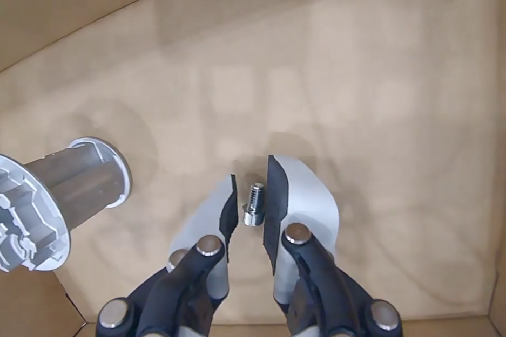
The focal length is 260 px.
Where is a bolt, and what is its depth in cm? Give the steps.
Location: (253, 210)
Edge pixels: (253, 184), (253, 226)
Size in the image = 226 − 184 = 42 px
True size ≈ 2.0 cm
Distance from the camera = focal length × true size / size in the image = 260 × 2.0 / 42 = 12.4 cm
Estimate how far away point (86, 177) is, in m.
0.131
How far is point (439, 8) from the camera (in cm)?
10.1
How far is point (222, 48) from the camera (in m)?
0.124
